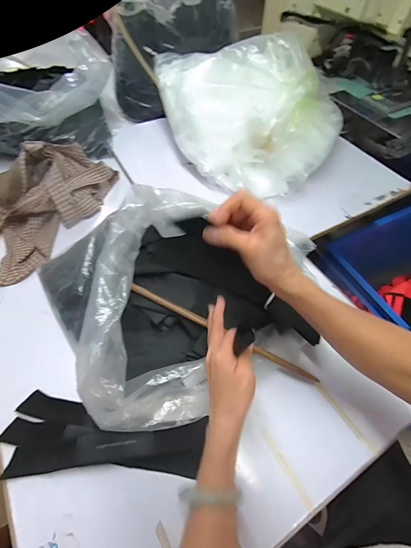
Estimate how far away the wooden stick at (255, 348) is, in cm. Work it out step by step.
Edges: (131, 285), (319, 381)
Actual span ~ 34.0 cm
Apparent span = sqrt((319 - 131)**2 + (381 - 285)**2) = 211 px
Focal length ~ 280 px
Distance = focal length * actual span / apparent span = 280 * 34.0 / 211 = 45.1 cm
